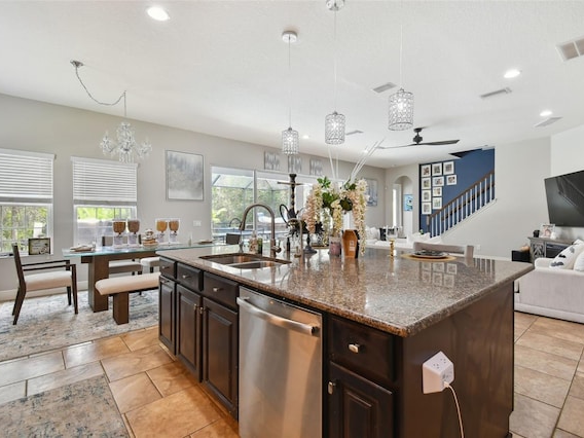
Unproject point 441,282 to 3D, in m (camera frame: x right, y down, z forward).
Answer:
(0.67, 0.28, 1.33)

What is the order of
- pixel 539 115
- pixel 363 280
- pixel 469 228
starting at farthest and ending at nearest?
pixel 469 228 → pixel 539 115 → pixel 363 280

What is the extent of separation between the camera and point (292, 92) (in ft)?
13.0

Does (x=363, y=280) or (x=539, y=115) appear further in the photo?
(x=539, y=115)

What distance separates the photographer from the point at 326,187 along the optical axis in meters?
2.19

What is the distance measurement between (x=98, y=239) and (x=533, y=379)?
577 cm

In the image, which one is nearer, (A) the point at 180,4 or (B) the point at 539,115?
(A) the point at 180,4

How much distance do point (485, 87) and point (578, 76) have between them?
96cm

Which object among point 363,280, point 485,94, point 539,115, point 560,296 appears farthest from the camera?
point 539,115

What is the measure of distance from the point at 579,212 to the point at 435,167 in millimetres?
4602

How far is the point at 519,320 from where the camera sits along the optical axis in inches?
134

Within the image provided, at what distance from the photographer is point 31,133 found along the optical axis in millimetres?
4460

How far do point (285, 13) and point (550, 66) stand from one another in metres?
3.01

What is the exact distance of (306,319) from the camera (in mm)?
1140

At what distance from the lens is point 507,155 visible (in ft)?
22.6

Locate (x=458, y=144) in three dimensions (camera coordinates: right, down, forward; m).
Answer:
(3.85, -1.72, 6.87)

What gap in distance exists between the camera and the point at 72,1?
7.72 ft

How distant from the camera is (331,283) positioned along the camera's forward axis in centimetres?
134

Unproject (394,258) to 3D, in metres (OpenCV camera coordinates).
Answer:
(0.71, 0.27, 2.06)

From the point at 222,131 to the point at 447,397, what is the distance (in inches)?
226

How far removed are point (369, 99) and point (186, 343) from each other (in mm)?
3745

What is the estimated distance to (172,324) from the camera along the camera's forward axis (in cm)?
234

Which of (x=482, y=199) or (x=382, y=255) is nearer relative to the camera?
(x=382, y=255)
